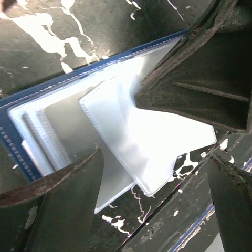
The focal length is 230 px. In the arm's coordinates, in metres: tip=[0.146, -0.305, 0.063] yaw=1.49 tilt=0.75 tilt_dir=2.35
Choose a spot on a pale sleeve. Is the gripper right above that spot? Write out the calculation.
Pale sleeve: at (148, 136)
Where the gripper would land: (125, 134)
Offset right in the picture ≈ 0.020 m
Offset up in the picture ≈ -0.005 m
Picture right, in the arm's axes = (cos(yaw), sin(yaw)) = (cos(1.49), sin(1.49)) = (0.081, 0.997)
Picture up, in the arm's axes = (-sin(yaw), cos(yaw)) = (-0.997, 0.081)
Move = offset right × picture right + offset up × picture up = 0.020 × (0.081, 0.997) + (-0.005) × (-0.997, 0.081) = (0.007, 0.020) m
Goal = tip + move = (0.146, -0.305) + (0.007, 0.020) = (0.153, -0.285) m
Length of the move = √(0.007² + 0.020²) = 0.021 m
Lined up (within 0.02 m)? 0.021 ≥ 0.02, so no
